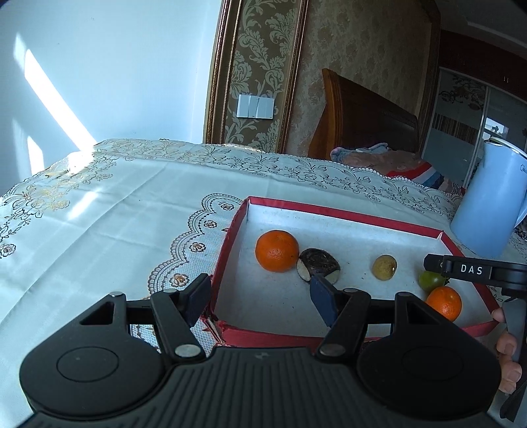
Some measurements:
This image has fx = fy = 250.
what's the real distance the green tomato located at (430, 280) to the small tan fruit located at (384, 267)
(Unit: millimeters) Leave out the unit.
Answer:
65
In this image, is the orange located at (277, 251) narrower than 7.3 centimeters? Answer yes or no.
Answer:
Yes
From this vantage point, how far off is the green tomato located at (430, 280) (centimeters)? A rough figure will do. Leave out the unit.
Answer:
23
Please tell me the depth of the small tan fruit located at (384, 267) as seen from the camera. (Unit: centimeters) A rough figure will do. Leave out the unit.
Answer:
24
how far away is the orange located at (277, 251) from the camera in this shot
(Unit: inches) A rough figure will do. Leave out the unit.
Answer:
9
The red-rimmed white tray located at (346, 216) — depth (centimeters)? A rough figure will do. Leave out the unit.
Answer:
31
